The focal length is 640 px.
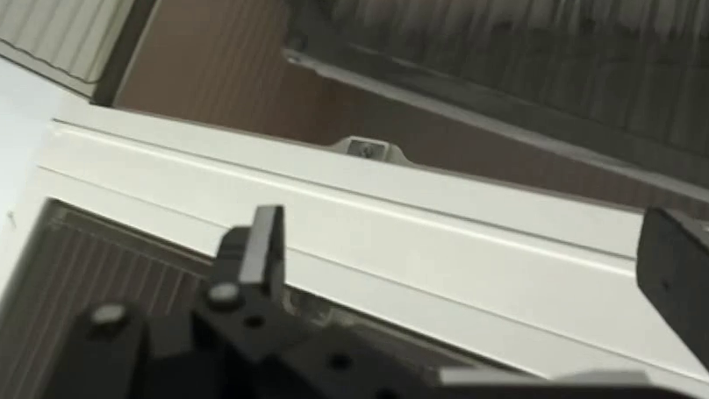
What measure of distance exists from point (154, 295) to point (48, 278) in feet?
0.279

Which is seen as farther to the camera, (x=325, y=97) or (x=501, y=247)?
(x=325, y=97)

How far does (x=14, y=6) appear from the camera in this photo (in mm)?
345

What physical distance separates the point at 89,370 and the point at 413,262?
0.165 metres

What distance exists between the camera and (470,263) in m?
0.237

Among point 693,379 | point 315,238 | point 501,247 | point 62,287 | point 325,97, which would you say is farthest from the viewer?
point 325,97

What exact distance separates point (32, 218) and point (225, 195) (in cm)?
14.5

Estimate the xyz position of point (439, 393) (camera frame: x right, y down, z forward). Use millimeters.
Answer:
(11, 26, 88)

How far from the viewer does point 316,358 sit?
0.307 feet

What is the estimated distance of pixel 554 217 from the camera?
0.741 ft

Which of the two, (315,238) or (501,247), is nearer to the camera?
(501,247)

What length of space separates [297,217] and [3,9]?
0.695ft

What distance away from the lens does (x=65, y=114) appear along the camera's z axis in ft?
1.246

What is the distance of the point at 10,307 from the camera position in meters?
0.370

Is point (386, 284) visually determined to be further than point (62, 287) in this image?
No

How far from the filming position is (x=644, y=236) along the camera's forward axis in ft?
0.535

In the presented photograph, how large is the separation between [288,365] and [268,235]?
4.9 centimetres

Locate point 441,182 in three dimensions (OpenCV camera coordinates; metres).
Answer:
(0.033, -0.007, 0.249)

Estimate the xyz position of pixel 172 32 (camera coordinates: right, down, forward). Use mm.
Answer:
(-136, -124, 468)

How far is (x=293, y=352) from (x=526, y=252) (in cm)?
15.0

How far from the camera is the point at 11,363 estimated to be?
35.9cm

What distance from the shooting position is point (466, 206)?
0.242 m

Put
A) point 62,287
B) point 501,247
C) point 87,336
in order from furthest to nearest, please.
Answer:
point 62,287
point 501,247
point 87,336
